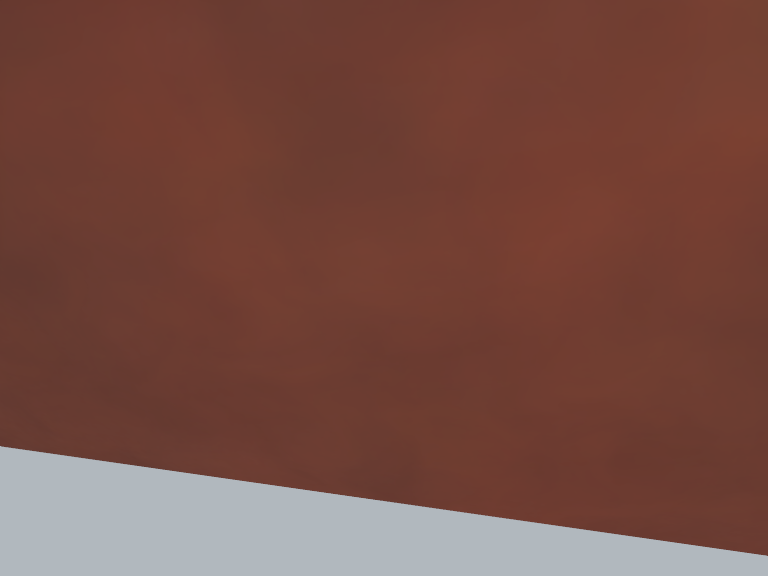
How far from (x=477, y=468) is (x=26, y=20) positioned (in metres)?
1.691

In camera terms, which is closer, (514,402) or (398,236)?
(398,236)

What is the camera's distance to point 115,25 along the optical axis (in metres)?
0.705

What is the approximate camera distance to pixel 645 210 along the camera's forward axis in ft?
2.505

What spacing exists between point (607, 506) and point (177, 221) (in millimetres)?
1728

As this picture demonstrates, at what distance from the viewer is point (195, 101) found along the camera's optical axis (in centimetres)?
76.4

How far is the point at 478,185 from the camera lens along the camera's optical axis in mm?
782

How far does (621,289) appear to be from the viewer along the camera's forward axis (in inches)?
34.42

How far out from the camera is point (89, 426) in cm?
160.5

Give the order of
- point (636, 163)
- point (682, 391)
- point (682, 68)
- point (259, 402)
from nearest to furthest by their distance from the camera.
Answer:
point (682, 68) < point (636, 163) < point (682, 391) < point (259, 402)

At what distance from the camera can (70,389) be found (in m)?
1.457

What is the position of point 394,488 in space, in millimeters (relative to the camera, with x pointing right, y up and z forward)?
(43, -823, 1546)

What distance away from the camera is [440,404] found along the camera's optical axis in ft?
3.939

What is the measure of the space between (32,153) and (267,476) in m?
1.401

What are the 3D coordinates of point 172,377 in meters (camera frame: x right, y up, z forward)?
(-0.740, -0.313, 1.319)

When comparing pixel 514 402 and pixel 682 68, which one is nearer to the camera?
pixel 682 68

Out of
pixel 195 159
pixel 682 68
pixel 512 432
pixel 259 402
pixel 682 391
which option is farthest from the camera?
pixel 259 402

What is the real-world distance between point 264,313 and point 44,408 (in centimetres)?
125.6

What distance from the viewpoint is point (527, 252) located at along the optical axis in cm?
85.4

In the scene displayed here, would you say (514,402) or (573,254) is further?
(514,402)

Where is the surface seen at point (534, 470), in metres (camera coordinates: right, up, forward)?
(0.534, -0.647, 1.336)

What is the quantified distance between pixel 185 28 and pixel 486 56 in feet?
1.798

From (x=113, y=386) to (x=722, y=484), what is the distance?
2141mm
